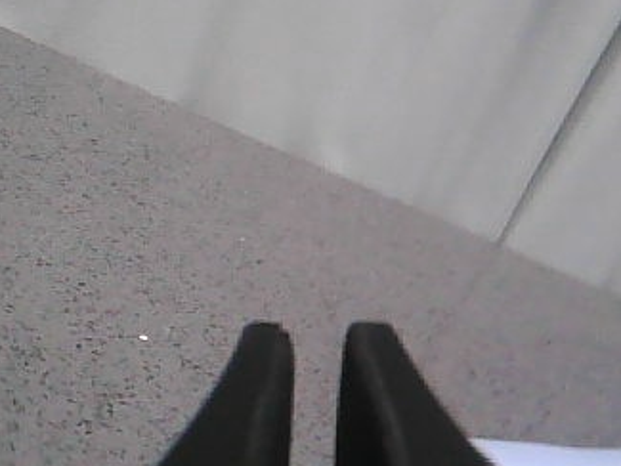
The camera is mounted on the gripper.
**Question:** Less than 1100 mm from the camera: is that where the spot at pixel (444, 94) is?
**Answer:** yes

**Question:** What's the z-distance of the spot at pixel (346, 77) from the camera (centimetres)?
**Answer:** ~64.3 cm

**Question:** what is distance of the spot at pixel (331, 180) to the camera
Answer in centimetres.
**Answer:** ~65.6 cm

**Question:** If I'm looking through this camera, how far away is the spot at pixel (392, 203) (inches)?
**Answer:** ~26.5 in

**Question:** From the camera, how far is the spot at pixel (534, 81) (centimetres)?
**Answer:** ~64.8 cm

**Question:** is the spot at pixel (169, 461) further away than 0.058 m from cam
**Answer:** yes

